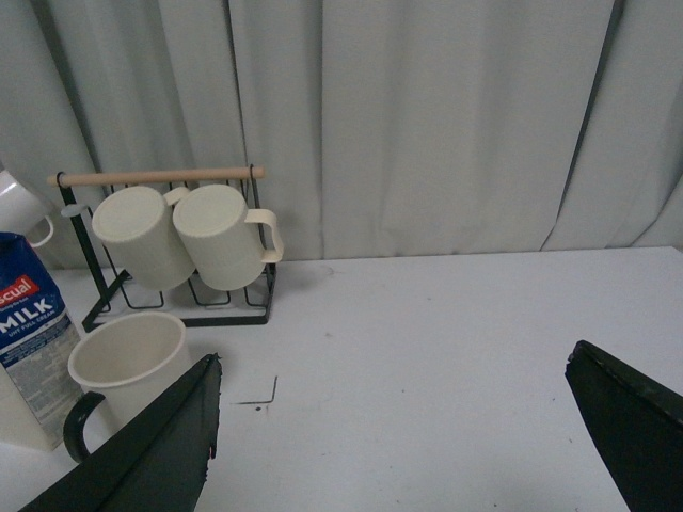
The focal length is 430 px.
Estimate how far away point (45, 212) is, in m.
0.517
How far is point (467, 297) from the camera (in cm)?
56.0
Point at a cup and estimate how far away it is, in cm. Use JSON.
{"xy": [215, 223], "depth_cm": 42.1}
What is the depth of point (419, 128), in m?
0.524
